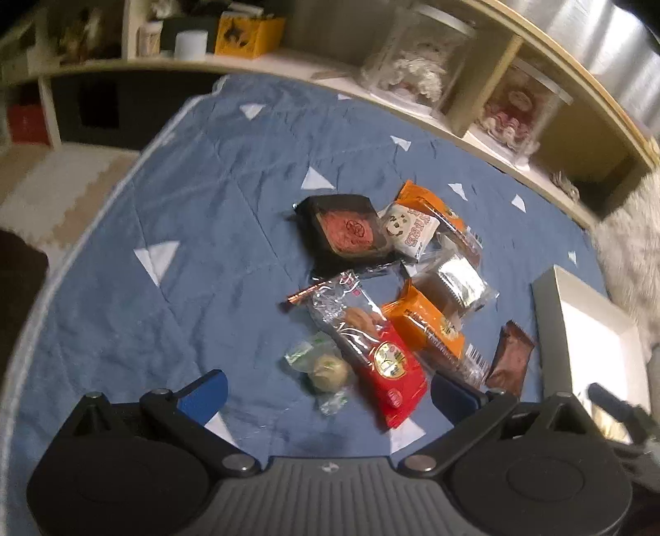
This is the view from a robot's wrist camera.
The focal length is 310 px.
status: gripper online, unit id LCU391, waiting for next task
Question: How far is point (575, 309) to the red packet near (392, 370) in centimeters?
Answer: 40.0 cm

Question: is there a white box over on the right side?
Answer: yes, there is

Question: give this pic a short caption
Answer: a pile of wrapped snacks on a blue quilted cloth in front of a black gripper.

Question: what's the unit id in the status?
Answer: the unit id is LCU391.

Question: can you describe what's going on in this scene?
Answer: a bunch of packaged snacks sits in a loose pile on a blue quilted cloth with white triangles. a black gripper reaches in from the bottom, and an empty-looking white box is off to the right. behind it all is a curved wooden shelf with clear display cases and other bits on it.

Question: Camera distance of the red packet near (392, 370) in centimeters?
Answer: 22.6 cm

